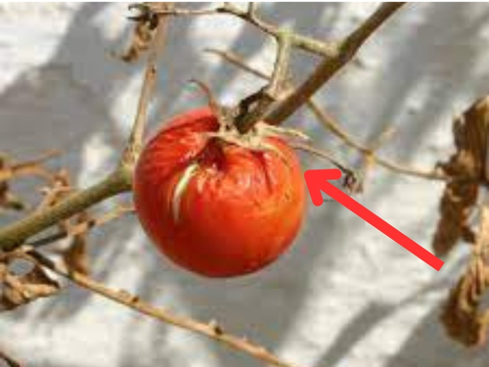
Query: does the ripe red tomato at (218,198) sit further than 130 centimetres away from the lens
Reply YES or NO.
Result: NO
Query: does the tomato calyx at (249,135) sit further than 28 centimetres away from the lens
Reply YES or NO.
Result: YES
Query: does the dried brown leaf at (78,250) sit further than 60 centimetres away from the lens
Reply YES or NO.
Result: YES
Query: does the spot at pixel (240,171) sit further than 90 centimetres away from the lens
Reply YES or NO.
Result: NO
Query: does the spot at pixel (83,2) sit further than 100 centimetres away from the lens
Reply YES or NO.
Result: NO
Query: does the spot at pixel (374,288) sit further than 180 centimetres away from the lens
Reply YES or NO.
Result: NO
